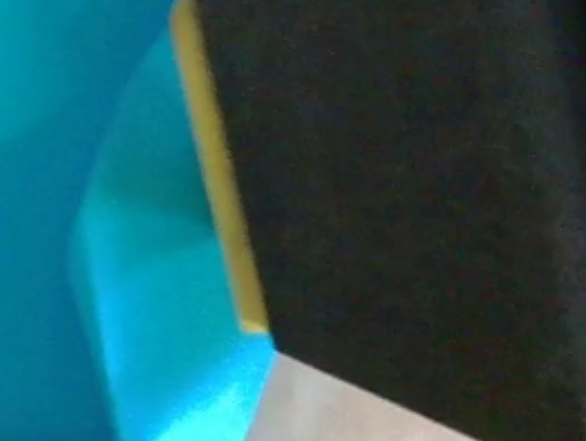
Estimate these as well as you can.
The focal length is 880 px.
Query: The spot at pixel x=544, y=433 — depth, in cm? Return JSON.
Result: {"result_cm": 6.7}
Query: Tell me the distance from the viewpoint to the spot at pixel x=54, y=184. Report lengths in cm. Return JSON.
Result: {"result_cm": 12.4}
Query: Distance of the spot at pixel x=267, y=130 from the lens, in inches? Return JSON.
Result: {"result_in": 3.2}
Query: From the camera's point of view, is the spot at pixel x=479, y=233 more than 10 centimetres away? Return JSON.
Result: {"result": false}
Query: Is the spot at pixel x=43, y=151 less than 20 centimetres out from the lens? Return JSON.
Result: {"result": true}
